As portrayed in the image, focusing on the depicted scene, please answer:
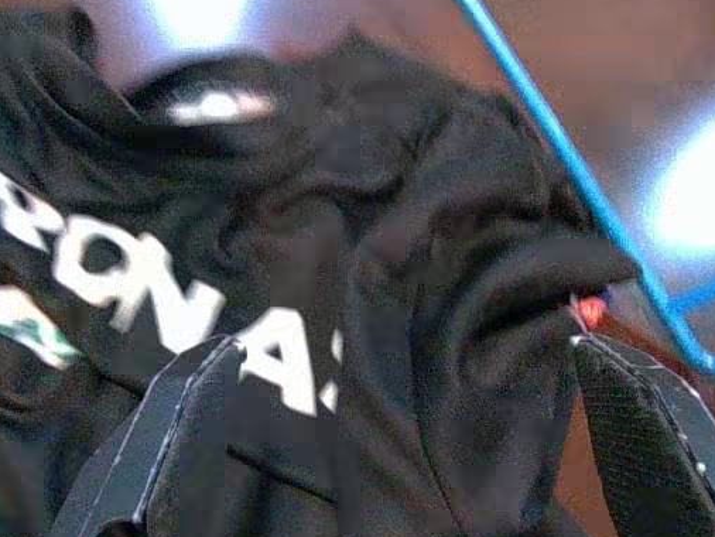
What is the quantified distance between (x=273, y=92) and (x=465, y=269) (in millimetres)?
111

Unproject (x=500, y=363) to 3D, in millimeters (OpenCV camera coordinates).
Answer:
(46, 31, 182)

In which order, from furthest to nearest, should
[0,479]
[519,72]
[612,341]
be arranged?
[519,72], [0,479], [612,341]

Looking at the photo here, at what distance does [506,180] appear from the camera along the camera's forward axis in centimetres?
21.4

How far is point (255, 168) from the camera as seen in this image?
0.689 feet

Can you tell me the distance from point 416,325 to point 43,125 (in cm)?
14.7

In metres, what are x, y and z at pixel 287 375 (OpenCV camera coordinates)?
(-0.022, 0.033, 0.178)

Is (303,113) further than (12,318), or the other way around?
(303,113)

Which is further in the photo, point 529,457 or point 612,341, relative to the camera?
point 529,457

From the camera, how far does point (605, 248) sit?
0.669 feet

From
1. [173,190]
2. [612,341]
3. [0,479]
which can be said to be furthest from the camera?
[173,190]

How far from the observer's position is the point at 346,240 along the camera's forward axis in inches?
8.06

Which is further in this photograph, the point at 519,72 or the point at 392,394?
the point at 519,72

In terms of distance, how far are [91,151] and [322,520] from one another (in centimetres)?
14.4

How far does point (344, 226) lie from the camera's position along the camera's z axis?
0.207 metres

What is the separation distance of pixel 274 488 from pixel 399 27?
23.3 cm

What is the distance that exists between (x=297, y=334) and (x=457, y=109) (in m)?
0.120

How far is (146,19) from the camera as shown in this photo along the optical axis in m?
0.257

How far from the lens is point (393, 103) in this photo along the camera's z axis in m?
0.246

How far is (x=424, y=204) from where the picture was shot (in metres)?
0.206

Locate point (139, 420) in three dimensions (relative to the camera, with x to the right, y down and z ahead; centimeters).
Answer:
(-3.0, 2.1, 8.0)

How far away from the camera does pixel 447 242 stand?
0.209 metres

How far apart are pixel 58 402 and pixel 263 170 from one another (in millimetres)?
102
